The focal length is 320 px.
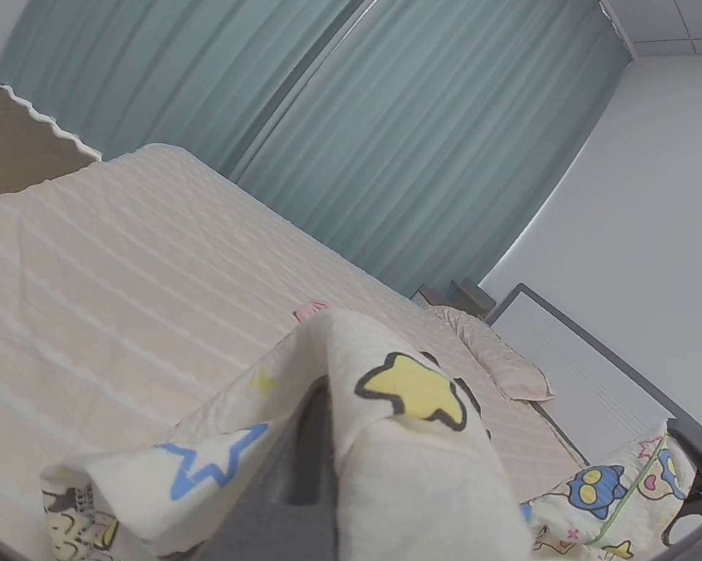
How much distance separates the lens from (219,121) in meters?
1.37

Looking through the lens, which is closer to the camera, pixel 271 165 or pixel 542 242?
pixel 271 165

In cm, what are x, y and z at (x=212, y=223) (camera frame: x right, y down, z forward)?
(-38.0, -14.7, 81.5)

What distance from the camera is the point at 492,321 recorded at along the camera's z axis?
191.7cm

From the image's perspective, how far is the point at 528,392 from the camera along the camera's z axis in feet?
4.48

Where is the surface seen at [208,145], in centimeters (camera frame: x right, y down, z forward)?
(-72.2, -65.9, 140.9)

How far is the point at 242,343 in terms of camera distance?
0.54 metres

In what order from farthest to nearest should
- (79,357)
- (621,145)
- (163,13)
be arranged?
(621,145) → (163,13) → (79,357)

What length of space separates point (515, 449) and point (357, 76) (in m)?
1.70

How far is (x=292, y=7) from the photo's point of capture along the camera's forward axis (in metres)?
1.15

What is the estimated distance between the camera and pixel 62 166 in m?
1.08

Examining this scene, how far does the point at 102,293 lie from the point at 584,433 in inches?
68.99

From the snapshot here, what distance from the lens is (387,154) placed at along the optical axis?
1.62 metres

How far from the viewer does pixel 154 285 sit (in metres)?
0.48

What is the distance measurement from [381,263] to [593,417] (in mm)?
1385

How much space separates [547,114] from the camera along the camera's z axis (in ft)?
5.52

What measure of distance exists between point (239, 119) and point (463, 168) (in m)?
1.29

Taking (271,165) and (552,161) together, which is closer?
(271,165)

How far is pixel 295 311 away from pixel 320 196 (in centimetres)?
103.9

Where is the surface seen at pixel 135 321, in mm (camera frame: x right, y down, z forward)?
(-299, 68, 397)

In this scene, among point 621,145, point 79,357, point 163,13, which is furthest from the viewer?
point 621,145

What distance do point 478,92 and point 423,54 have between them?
15.76 inches

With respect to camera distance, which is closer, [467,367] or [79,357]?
[79,357]
